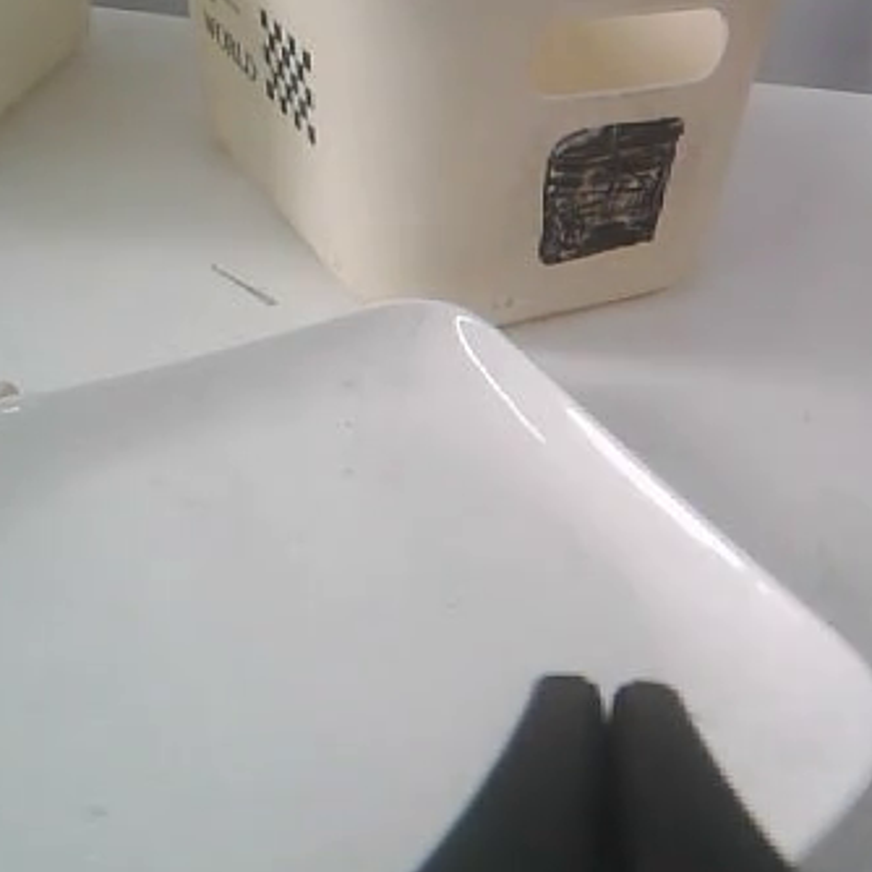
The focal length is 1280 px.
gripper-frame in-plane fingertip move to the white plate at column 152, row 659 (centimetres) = 11.7 to the left, 10.2 down
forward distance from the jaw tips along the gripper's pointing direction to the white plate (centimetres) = 19.4
